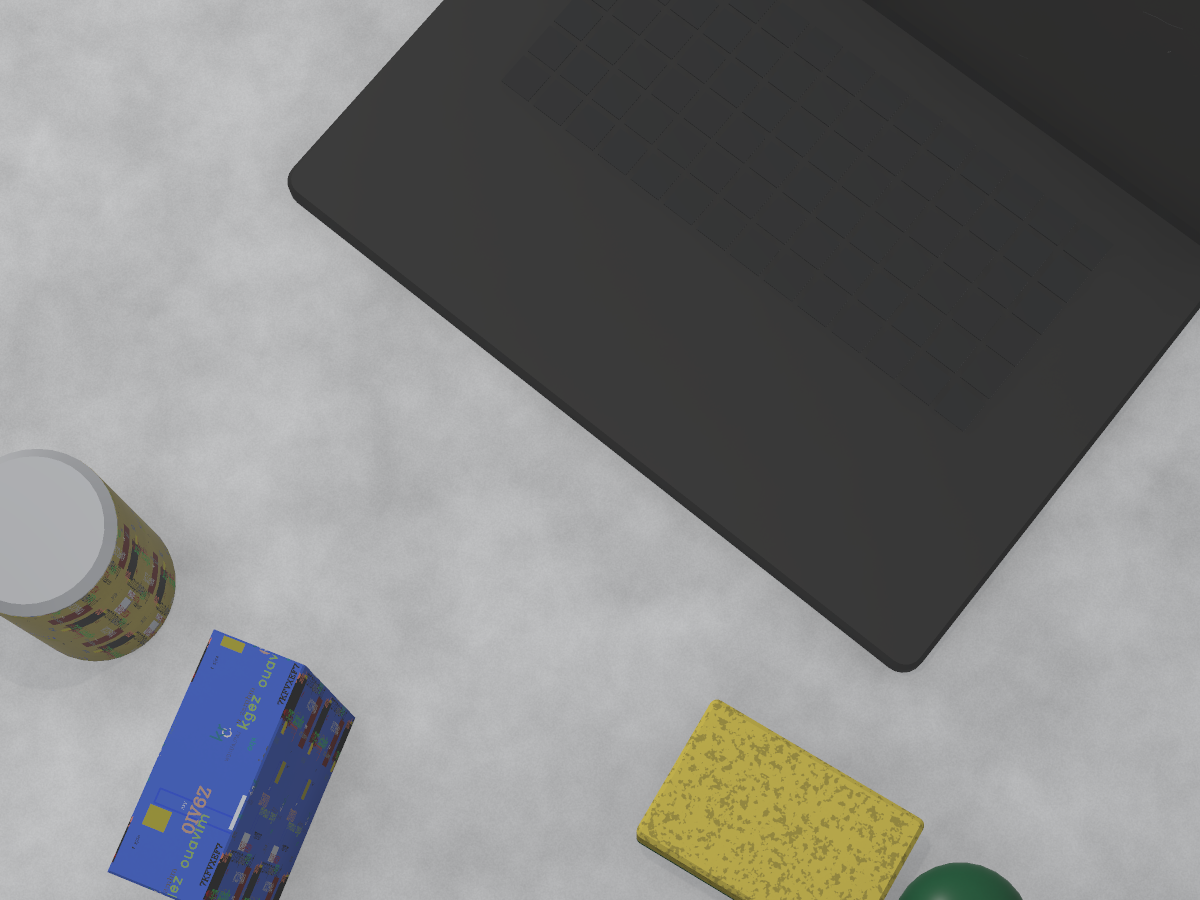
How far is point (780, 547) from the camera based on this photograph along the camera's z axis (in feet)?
3.115

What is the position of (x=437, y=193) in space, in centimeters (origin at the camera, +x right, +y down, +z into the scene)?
(-7.3, -11.6, 99.1)

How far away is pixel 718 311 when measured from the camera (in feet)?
3.201

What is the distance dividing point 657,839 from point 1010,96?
369 mm

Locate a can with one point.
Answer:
(78,559)

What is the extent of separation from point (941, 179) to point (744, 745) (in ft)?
0.899

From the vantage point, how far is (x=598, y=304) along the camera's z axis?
0.977 m

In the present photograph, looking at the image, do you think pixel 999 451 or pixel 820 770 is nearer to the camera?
pixel 820 770

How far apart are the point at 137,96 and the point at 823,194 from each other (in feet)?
1.048

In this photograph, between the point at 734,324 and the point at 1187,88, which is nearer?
the point at 1187,88

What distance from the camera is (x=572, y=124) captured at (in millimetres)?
997

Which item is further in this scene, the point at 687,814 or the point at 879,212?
the point at 879,212

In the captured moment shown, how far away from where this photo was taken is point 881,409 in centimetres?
96.4

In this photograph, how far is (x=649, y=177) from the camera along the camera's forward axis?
990mm

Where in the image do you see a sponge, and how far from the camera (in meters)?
(774,818), 0.897 meters

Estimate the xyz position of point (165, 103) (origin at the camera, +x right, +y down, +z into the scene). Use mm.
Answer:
(-201, -160, 1016)

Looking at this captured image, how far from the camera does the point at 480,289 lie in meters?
0.979

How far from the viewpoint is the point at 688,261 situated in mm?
982

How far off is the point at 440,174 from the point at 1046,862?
1.317ft
